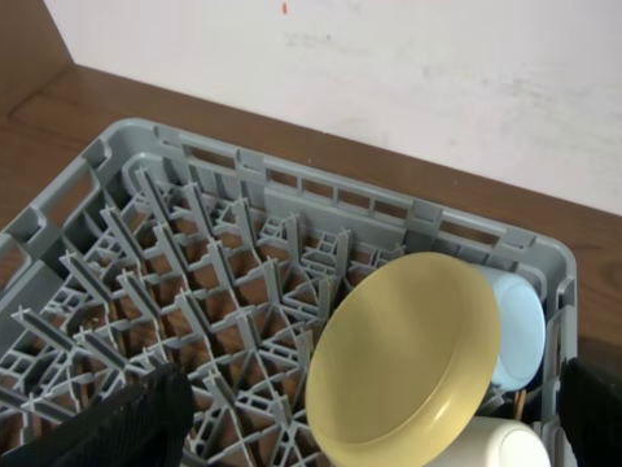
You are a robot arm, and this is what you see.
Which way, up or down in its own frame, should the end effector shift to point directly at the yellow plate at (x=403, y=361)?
Down.

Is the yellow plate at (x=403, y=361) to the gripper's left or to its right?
Right.

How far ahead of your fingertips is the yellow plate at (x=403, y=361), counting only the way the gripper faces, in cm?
15.6 centimetres.

